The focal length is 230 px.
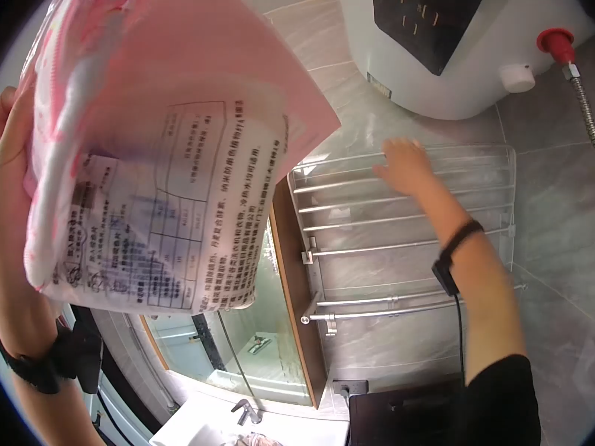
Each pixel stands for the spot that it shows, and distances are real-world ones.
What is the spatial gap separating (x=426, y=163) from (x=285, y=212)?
29.8cm

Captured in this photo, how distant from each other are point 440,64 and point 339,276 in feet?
1.715

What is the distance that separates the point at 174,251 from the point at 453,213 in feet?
1.110

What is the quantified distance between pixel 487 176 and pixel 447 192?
0.269m

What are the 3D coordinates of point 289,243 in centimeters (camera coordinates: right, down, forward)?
(-1.8, 4.4, 49.7)

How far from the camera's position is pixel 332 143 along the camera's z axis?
54.5 centimetres

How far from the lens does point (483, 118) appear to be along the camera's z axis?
366 millimetres

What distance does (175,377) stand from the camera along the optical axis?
97.5 cm

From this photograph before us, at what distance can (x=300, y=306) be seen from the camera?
0.509 m

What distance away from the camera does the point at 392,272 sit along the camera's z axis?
543 mm

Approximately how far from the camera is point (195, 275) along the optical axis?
115mm

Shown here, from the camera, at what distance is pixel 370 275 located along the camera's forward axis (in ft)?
1.832

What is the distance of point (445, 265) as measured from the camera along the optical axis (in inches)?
11.47

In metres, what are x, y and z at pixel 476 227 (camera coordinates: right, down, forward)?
(0.265, 0.006, 0.264)

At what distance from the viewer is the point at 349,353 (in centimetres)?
60.8

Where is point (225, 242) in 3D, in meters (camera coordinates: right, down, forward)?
(-0.039, 0.011, 0.118)
